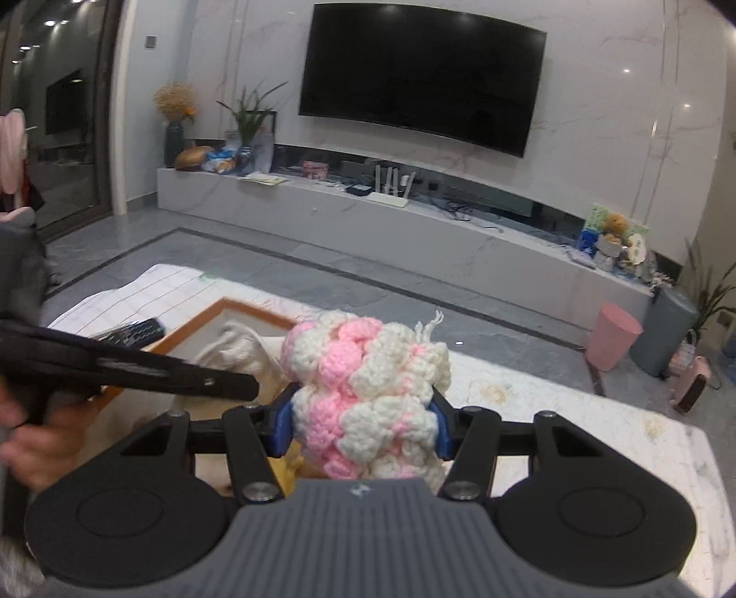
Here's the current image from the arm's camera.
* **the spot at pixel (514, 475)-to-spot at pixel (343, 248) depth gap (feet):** 4.6
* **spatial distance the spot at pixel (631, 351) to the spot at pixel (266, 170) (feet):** 7.3
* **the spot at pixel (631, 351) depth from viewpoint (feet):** 4.3
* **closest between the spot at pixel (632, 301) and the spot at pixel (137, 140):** spot at pixel (632, 301)
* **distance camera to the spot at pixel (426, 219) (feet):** 4.9
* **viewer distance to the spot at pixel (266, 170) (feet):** 6.1
